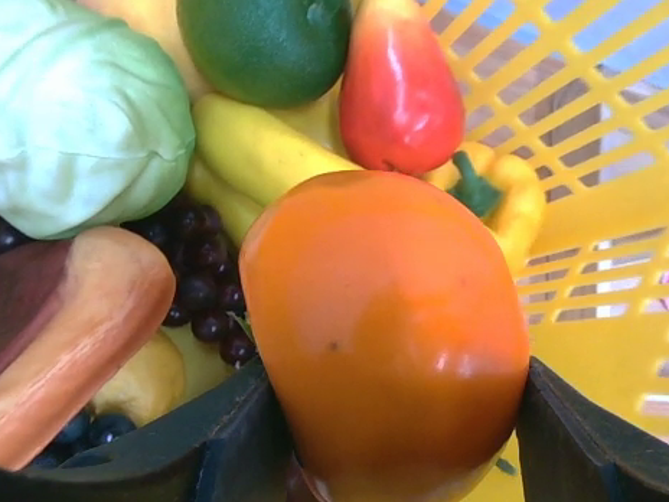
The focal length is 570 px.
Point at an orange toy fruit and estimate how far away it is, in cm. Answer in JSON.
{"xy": [387, 336], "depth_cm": 10.1}
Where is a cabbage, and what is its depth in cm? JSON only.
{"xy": [58, 106], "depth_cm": 17.7}
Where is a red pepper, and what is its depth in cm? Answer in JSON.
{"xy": [398, 82], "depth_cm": 23.3}
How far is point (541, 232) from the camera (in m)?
0.308
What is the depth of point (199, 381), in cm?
28.4
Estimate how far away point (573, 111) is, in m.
0.257
